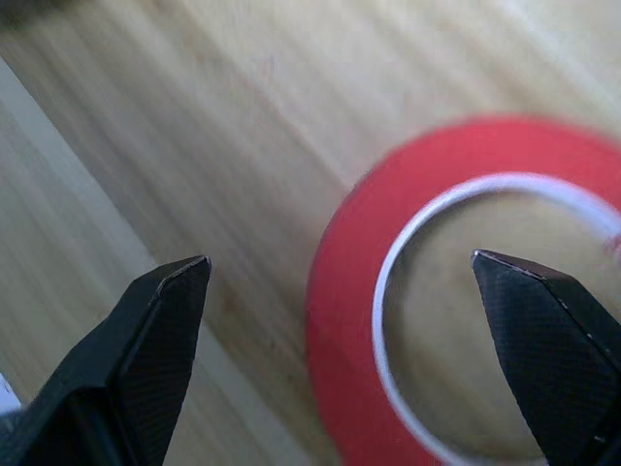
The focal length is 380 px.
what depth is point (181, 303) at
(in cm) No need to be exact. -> about 8 centimetres
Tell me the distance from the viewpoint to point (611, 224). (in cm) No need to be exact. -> about 12 centimetres
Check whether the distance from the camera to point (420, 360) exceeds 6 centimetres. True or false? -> true
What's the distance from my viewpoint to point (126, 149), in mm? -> about 128 millimetres
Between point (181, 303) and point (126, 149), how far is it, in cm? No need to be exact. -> about 7 centimetres
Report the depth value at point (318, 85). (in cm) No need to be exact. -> about 13 centimetres
